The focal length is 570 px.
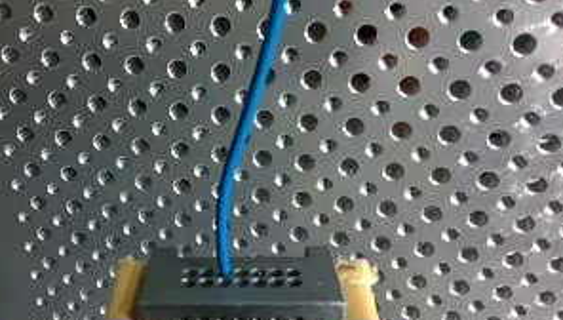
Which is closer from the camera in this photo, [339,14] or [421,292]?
[339,14]

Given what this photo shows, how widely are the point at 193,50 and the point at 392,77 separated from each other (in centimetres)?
8.6

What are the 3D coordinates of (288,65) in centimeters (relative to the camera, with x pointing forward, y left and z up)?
(24.9, -0.3, 4.0)

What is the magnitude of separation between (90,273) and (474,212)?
0.206 meters

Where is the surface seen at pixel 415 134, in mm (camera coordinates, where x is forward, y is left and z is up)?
(256, -58, 11)

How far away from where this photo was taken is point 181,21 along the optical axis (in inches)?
9.83

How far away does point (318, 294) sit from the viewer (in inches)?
4.21

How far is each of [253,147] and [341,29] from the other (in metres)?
0.066

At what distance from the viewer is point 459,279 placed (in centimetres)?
28.6

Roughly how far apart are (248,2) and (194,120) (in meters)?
0.058

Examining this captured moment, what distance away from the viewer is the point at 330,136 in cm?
26.1

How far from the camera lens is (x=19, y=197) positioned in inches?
11.66

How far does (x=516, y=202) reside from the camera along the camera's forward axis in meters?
0.265

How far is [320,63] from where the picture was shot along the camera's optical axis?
247mm

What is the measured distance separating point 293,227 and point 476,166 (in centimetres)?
8.8

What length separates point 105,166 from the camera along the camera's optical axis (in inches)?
11.07

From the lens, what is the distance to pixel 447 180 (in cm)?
26.4

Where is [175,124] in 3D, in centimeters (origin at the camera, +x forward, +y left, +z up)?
(26.7, 5.0, 1.7)

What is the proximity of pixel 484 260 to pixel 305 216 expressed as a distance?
0.284 feet
